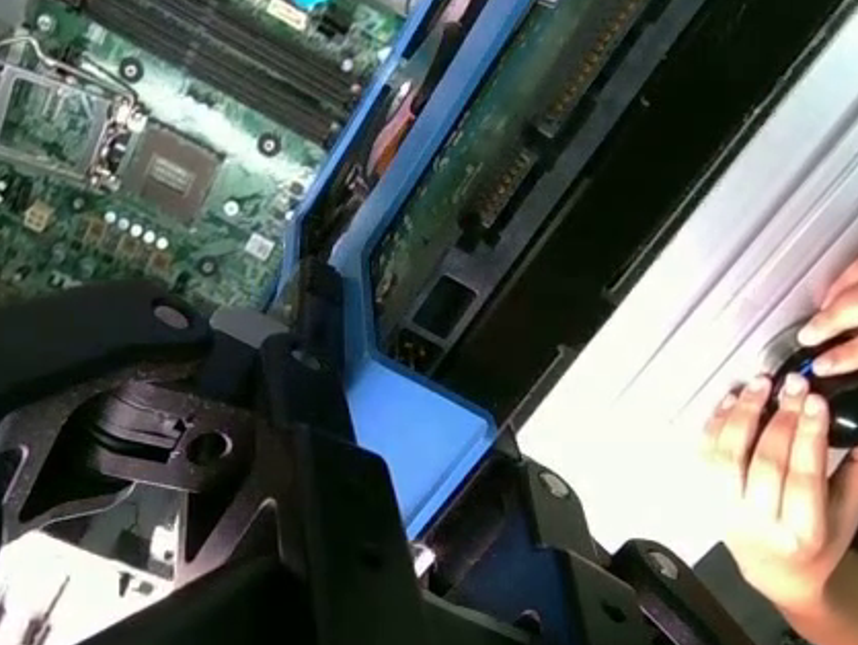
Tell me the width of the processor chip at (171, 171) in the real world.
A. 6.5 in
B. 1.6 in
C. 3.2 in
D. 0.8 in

B.

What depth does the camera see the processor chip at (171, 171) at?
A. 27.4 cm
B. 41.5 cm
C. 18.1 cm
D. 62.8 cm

B.

